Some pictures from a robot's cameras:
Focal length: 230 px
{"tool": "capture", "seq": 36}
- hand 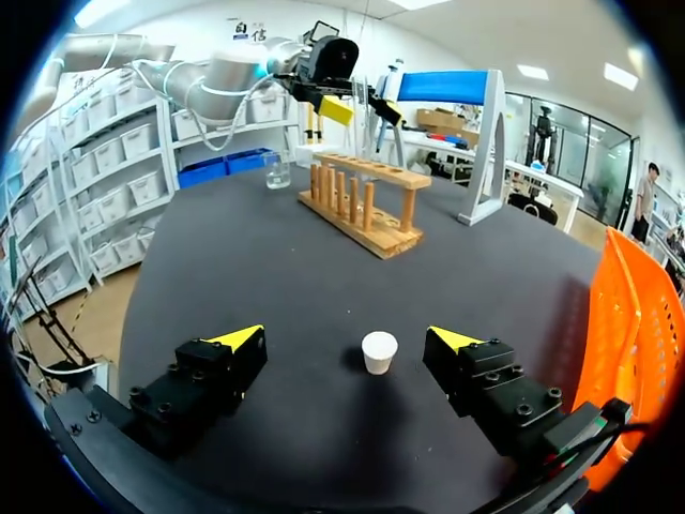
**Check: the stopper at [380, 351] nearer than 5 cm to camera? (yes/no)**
no

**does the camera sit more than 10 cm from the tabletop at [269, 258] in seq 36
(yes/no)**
yes

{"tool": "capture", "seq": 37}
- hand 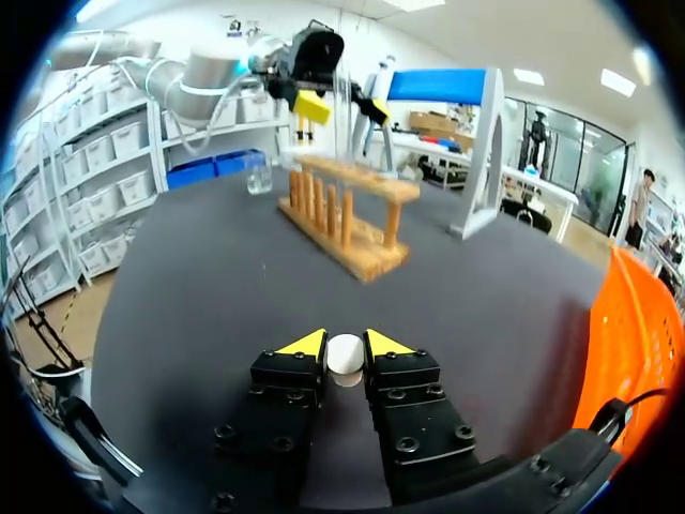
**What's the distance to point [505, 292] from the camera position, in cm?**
20.2 cm

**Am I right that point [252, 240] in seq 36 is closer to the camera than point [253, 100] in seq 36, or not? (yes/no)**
yes

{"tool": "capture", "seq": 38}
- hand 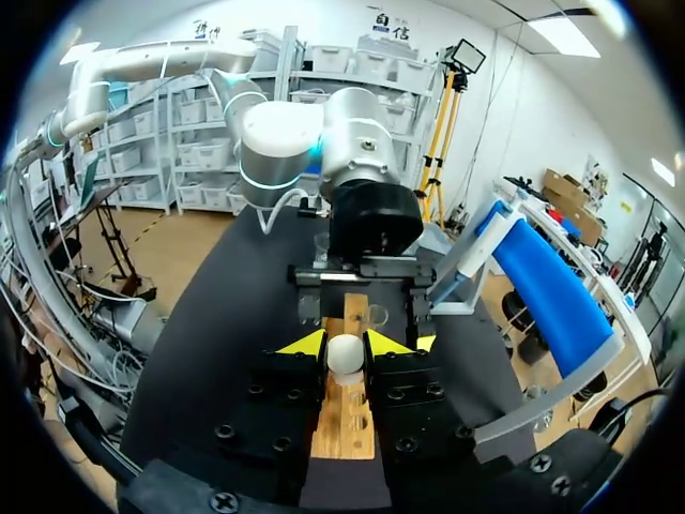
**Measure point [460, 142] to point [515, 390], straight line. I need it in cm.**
242.6 cm

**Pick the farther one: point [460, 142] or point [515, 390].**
point [460, 142]

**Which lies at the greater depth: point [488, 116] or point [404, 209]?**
point [488, 116]

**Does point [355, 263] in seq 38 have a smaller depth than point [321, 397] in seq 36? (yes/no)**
no

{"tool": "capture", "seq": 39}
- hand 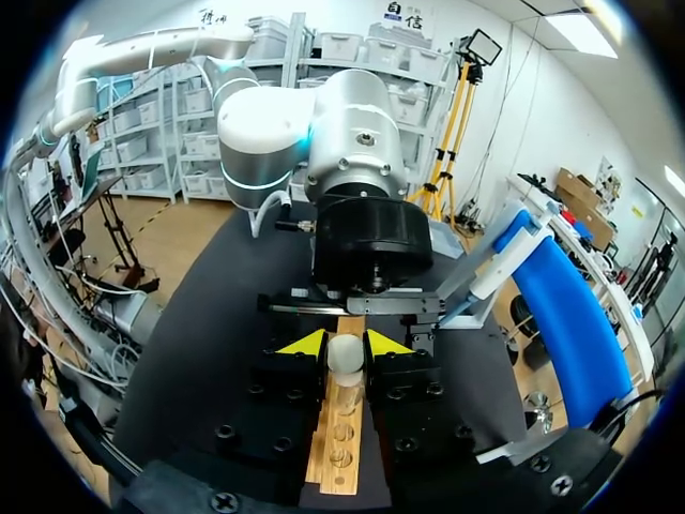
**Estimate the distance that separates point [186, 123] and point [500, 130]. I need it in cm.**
344.1 cm

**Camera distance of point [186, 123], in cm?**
174.2 cm

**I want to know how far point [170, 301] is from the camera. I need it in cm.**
33.9 cm

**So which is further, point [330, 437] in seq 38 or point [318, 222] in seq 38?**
point [318, 222] in seq 38

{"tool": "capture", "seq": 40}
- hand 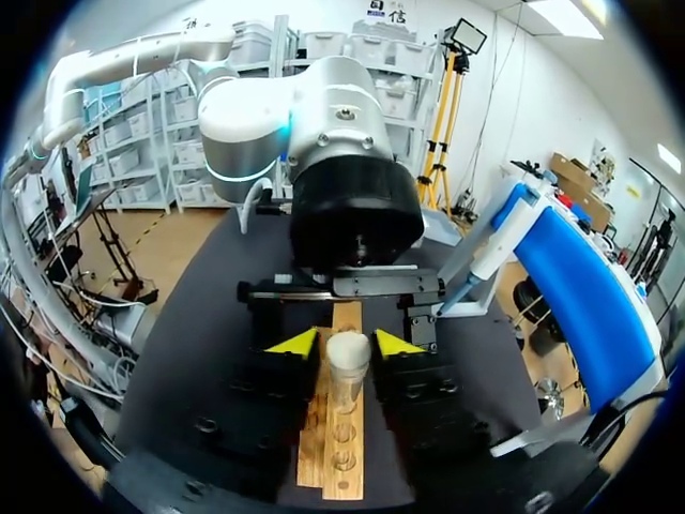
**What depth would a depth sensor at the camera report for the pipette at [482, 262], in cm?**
21.8 cm

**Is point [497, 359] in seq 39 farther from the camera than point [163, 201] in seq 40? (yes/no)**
no

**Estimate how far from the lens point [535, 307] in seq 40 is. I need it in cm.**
82.5 cm

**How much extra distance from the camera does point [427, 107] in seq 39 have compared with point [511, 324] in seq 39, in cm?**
34.5 cm

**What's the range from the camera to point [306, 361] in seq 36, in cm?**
14.4 cm

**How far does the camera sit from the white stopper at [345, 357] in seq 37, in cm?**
11.9 cm

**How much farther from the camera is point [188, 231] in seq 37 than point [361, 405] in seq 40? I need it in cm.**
12.4 cm

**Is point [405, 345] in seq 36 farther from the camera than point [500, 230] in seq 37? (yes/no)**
no

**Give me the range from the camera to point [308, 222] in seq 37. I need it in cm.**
30.1 cm

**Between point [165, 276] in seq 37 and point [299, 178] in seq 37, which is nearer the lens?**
point [165, 276] in seq 37

